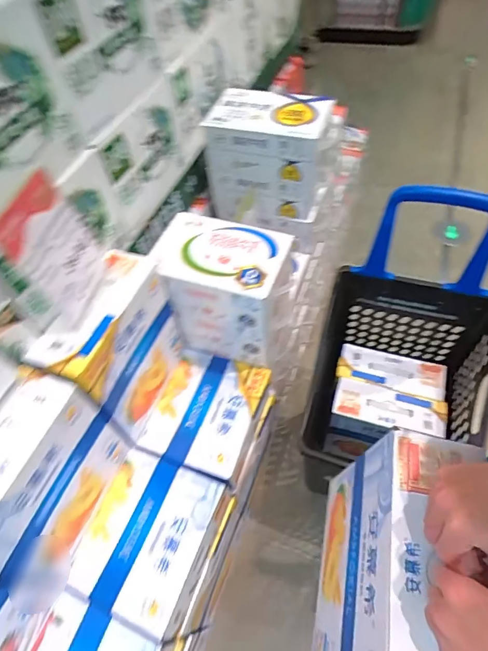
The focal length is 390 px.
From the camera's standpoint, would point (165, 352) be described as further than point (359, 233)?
No

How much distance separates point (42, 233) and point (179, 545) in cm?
61.2

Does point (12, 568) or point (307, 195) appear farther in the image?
point (307, 195)

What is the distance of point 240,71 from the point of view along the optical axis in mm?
1242

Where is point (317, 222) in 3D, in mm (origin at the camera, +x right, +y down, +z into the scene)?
(214, -297, 1140)

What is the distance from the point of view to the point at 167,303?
853mm

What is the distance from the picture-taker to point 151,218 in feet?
2.994

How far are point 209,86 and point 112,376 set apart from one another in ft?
2.567

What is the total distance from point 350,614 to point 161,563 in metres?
0.416

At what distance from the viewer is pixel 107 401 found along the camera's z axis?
2.366ft

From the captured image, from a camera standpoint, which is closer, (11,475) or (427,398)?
(11,475)

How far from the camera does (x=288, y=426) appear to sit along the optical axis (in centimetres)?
141.1

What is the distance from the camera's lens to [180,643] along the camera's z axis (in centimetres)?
74.8

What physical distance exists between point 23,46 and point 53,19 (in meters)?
0.061

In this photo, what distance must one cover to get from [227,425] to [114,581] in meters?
0.358

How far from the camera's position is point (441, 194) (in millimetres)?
807

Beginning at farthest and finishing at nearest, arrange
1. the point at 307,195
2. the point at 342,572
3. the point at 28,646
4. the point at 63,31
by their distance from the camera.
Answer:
the point at 307,195, the point at 28,646, the point at 63,31, the point at 342,572

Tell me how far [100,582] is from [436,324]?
0.949 meters

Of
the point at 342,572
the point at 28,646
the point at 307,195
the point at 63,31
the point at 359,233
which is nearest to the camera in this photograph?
the point at 342,572

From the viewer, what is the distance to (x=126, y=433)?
32.31 inches

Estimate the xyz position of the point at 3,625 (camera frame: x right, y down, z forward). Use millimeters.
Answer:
(-375, 467, 614)

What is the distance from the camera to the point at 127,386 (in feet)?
2.583

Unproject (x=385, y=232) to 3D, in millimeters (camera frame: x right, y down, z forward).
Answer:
(332, -217, 920)
